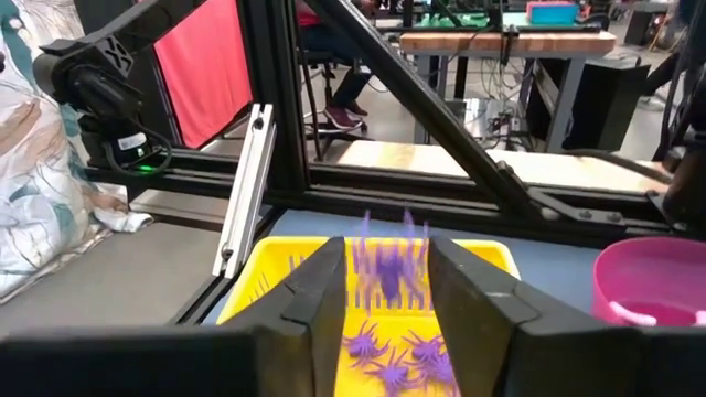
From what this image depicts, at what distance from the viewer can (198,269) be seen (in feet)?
4.94

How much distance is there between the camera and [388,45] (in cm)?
27.1

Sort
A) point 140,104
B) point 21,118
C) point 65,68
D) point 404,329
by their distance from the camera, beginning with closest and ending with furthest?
1. point 404,329
2. point 65,68
3. point 140,104
4. point 21,118

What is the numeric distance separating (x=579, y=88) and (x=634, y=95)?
27.9cm

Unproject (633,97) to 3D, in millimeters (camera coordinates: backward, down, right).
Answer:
(-1994, -566, 1586)

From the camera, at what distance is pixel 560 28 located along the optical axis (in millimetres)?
1377

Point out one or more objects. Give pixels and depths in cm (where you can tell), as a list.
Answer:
- purple spiders (394, 376): 20.0 cm
- yellow tray (264, 288)

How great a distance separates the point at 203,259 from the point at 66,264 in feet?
1.98

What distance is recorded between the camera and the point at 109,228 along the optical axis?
5.707ft

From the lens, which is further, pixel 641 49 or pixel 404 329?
pixel 641 49

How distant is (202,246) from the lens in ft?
5.39

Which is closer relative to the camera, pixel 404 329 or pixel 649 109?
pixel 404 329

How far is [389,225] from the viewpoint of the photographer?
33.7cm

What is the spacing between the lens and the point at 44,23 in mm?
1358

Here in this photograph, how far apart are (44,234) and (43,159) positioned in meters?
0.31

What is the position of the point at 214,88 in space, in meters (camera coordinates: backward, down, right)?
(-2.594, -0.796, -0.999)

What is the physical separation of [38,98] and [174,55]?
3.193 feet

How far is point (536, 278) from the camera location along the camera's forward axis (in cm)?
27.0
